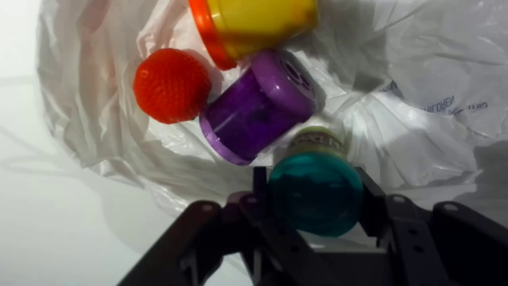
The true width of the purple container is 40 mm.
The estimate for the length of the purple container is 64 mm.
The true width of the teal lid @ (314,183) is 46 mm.
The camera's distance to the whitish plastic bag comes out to 156 mm.
